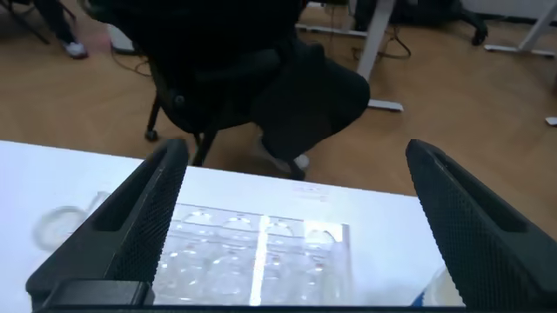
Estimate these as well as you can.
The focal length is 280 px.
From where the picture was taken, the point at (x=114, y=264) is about 0.07m away.
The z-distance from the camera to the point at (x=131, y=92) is 1.62m.
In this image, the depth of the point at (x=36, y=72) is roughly 1.69m.
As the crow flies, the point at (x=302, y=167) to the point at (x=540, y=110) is 1.66m.
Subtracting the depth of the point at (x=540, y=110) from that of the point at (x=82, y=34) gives 0.27m.
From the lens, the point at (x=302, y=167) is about 1.24m away.
